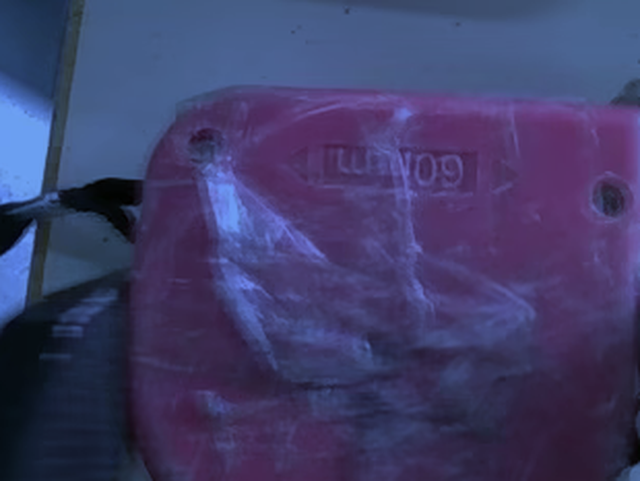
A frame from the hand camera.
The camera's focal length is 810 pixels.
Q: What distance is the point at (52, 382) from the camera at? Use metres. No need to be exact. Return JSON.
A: {"answer_m": 0.07}
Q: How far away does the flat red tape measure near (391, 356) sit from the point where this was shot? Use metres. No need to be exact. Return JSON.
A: {"answer_m": 0.09}
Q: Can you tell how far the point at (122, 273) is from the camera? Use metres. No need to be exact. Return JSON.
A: {"answer_m": 0.10}
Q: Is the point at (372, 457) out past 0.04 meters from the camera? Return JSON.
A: {"answer": true}
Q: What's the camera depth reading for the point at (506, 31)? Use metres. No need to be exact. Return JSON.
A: {"answer_m": 0.11}
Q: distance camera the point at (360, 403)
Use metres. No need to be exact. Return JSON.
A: {"answer_m": 0.09}
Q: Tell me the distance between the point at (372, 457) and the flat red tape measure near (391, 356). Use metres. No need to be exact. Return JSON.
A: {"answer_m": 0.01}
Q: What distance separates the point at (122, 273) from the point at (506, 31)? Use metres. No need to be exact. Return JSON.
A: {"answer_m": 0.06}
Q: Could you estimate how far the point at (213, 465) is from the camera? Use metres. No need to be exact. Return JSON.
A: {"answer_m": 0.09}
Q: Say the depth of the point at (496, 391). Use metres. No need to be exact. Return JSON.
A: {"answer_m": 0.09}
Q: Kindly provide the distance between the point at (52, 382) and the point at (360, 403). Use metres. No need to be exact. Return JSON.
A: {"answer_m": 0.03}
